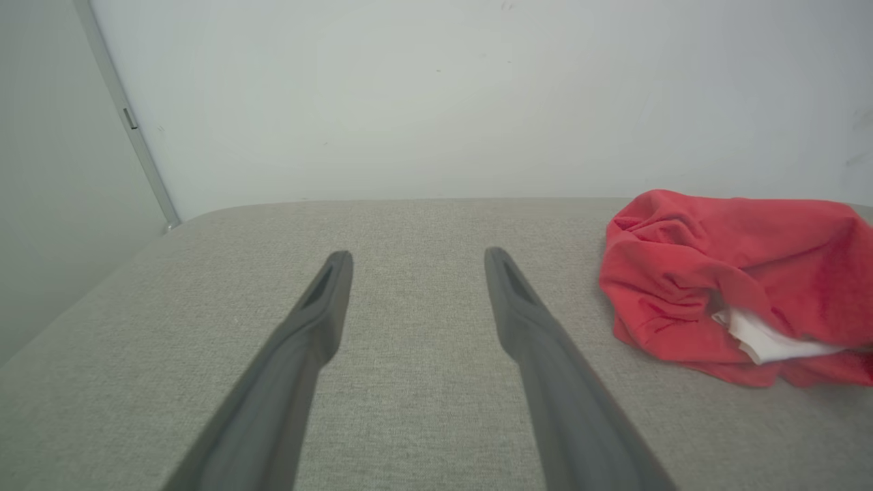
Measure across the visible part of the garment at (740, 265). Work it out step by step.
Real size ≈ 12.9 cm
Opposite edges: (732, 382), (745, 199)
Size in the image = √((745 − 732)² + (382 − 199)²) = 183 px
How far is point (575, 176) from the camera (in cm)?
64.8
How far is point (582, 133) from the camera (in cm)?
60.8
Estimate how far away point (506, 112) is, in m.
0.592
